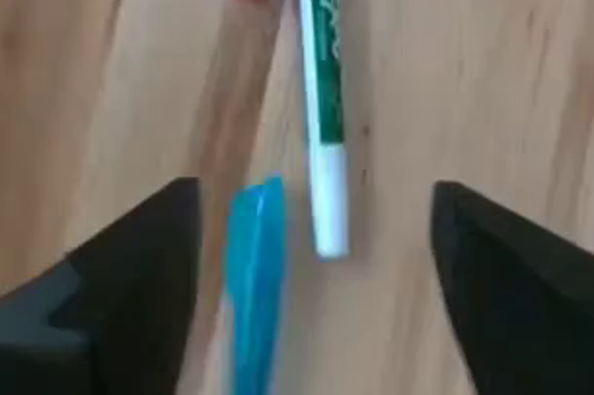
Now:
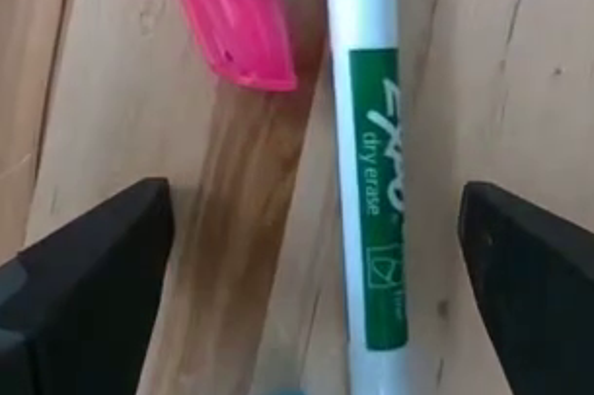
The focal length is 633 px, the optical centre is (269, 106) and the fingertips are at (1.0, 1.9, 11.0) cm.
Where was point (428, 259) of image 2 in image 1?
[356, 100]
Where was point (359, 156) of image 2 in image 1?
[314, 25]
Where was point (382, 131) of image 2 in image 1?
[328, 11]
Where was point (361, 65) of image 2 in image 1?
out of view
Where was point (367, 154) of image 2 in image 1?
[319, 24]
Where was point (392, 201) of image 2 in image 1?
[334, 53]
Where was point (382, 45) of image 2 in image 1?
out of view
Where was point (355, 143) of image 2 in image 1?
[312, 17]
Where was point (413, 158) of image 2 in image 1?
[346, 40]
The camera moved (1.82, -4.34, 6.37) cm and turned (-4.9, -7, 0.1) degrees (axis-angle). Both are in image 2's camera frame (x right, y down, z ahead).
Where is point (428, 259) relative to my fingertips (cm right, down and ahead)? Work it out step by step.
In image 1: (356, 100)
Lens distortion: small
Corrected for the turn = (356, 100) rotated by (4.9, 7, -0.1) degrees = (437, 45)
Parallax in y = 45 - 259 = -214 px
Pixels from centre = 45 - 106 = -61 px
Depth = (focal length * move down - pixels from centre * move ahead) / parallax = (633 * (-4.34) - (-61) * 6.37) / (-214) = (-2747.22 - (-388.57)) / (-214) = -2358.65 / (-214) = 11.0 cm
Right of the camera = (x - centre x) * depth / focal length = (428 - 269) * 11.0 / 633 = 2.8 cm
Down from the camera = (y - centre y) * depth / focal length = (259 - 106) * 11.0 / 633 = 2.7 cm
Offset = (right, down, depth) - fingertips = (2.8, 2.7, 11.0) - (1.0, 1.9, 11.0) = (1.8, 0.8, 0.0) cm
Is that point where the fingertips would close? yes
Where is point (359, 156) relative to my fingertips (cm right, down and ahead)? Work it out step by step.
In image 1: (314, 25)
Lens distortion: small
Corrected for the turn = (314, 25) rotated by (4.9, 7, -0.1) degrees = (394, -33)
Parallax in y = -33 - 156 = -189 px
Pixels from centre = -33 - 106 = -139 px
Depth = (focal length * move down - pixels from centre * move ahead) / parallax = (633 * (-4.34) - (-139) * 6.37) / (-189) = (-2747.22 - (-885.43)) / (-189) = -1861.79 / (-189) = 9.9 cm
Right of the camera = (x - centre x) * depth / focal length = (359 - 269) * 9.9 / 633 = 1.4 cm
Down from the camera = (y - centre y) * depth / focal length = (156 - 106) * 9.9 / 633 = 0.8 cm
Offset = (right, down, depth) - fingertips = (1.4, 0.8, 9.9) - (1.0, 1.9, 11.0) = (0.4, -1.1, -1.1) cm
Is that point where the fingertips would close? maybe
